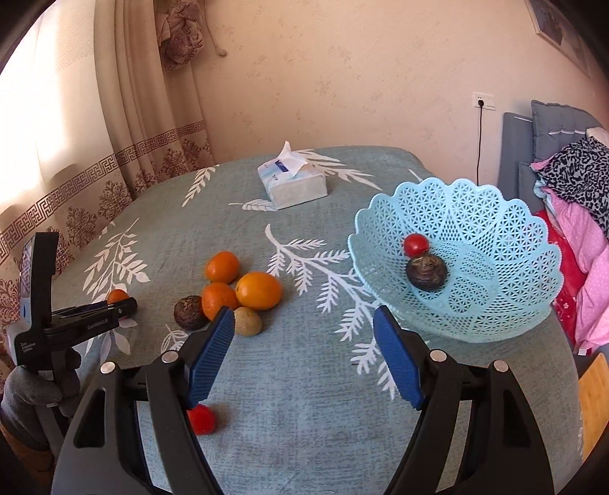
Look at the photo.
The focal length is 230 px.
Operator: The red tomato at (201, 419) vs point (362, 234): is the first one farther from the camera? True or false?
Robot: false
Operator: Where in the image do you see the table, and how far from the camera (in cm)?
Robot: (297, 380), 15.9 cm
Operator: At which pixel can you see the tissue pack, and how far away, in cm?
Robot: (290, 185), 35.3 cm
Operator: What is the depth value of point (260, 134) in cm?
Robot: 106.4 cm
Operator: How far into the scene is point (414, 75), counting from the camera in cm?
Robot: 81.0 cm
